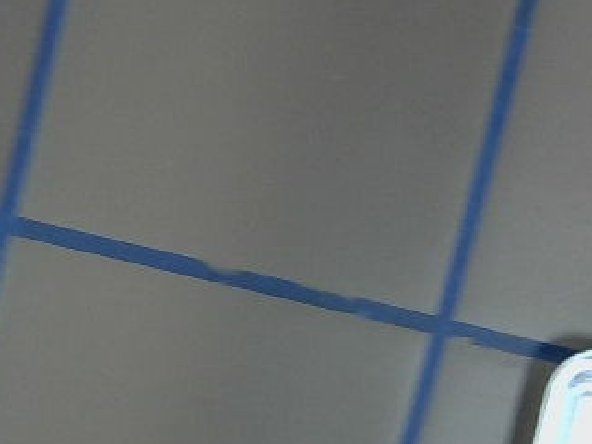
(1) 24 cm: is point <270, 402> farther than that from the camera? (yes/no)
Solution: yes
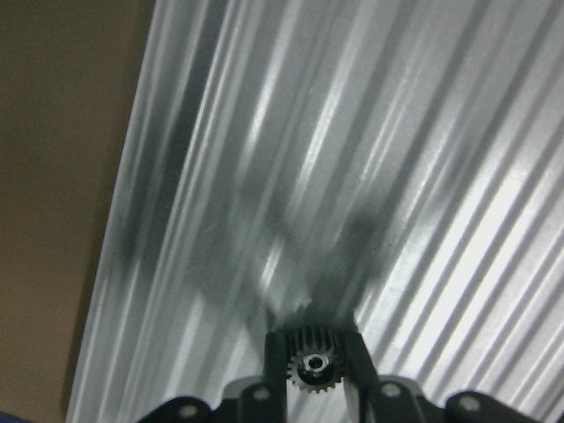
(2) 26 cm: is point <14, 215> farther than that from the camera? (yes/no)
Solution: no
